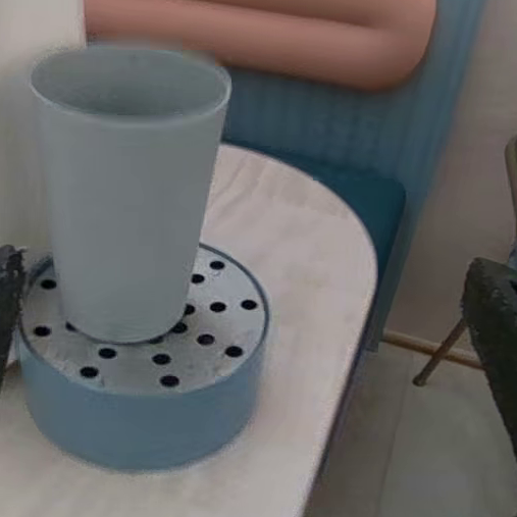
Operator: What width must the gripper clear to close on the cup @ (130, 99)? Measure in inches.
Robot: 2.6 inches
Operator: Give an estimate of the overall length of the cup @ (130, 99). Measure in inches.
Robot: 5.2 inches
